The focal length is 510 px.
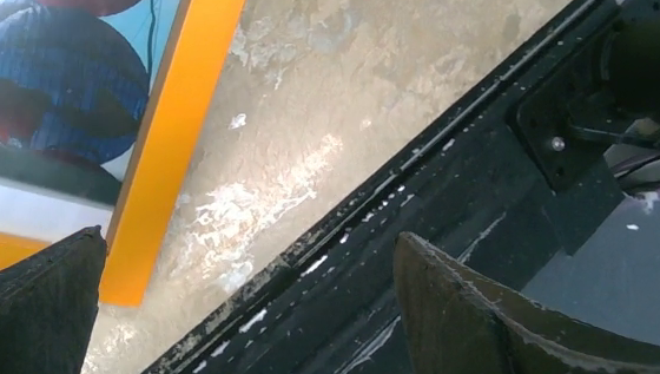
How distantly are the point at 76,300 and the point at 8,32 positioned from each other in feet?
0.476

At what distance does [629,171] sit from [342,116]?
0.230 m

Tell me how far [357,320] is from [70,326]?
0.677 feet

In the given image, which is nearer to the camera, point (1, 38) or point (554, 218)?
point (1, 38)

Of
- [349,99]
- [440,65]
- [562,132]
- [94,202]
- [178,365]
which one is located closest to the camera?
[94,202]

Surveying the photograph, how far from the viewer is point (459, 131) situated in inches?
12.80

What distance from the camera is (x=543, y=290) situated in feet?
1.179

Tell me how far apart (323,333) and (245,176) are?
3.99 inches

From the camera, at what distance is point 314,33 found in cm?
27.4

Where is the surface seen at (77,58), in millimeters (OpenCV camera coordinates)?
(-111, -56, 209)

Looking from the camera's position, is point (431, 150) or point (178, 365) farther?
point (431, 150)

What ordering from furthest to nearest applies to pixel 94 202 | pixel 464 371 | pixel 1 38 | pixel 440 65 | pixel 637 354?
1. pixel 440 65
2. pixel 94 202
3. pixel 1 38
4. pixel 464 371
5. pixel 637 354

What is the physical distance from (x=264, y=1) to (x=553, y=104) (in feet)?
0.666

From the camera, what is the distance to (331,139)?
11.21 inches

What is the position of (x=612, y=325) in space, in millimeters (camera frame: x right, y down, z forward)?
(200, 97, 388)

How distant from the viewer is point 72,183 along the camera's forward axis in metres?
0.223

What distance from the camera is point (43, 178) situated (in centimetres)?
21.8

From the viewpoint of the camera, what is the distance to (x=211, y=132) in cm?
25.5

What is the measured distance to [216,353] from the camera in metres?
0.269

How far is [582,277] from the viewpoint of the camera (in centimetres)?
37.4

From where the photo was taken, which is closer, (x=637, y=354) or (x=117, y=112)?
(x=637, y=354)

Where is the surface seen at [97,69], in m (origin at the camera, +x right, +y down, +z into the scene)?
(-0.103, -0.052, 0.212)

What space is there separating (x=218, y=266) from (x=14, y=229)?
9.9cm
